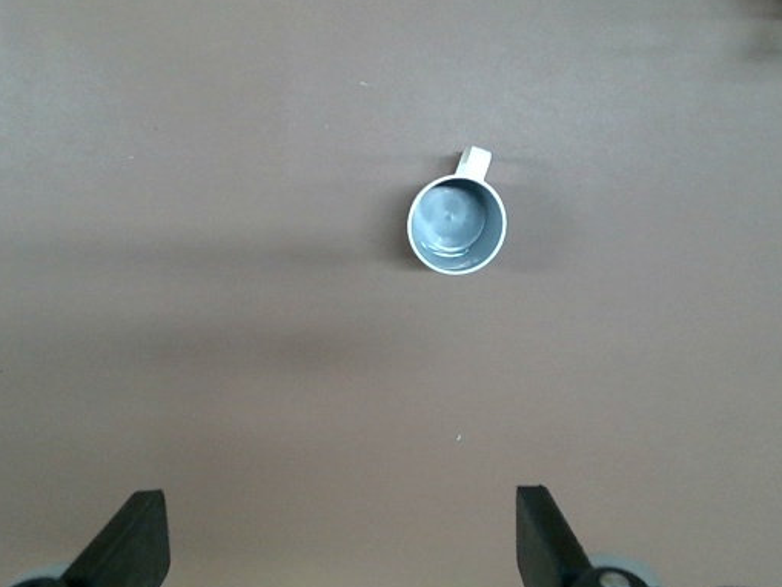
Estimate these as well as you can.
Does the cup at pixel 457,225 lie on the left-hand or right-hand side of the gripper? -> With respect to the fingers, the cup at pixel 457,225 is located on the right.
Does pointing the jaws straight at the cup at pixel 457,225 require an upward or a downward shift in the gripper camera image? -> To face the cup at pixel 457,225 head-on, the arm should shift in its camera frame up.
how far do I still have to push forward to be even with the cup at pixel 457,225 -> The along-axis distance from the fingertips to the cup at pixel 457,225 works out to 42.5 cm.
